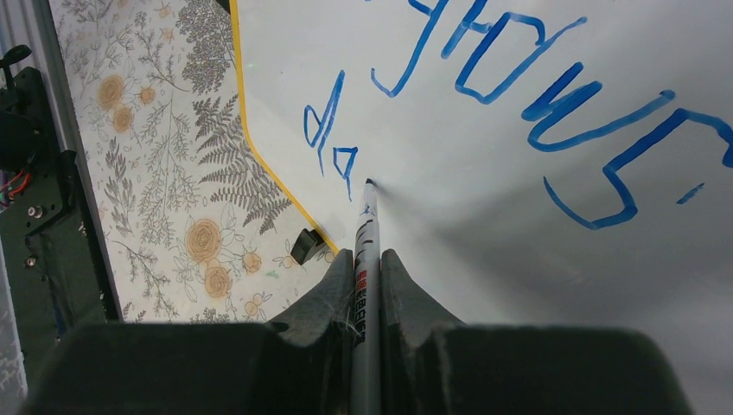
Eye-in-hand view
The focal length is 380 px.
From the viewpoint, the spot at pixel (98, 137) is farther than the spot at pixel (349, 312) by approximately 32 cm.
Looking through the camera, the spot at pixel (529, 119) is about 11 cm away.
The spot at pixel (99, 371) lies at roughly 3 cm from the camera.
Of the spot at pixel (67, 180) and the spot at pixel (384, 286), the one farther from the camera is the spot at pixel (67, 180).
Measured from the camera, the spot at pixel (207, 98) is 36 cm away.
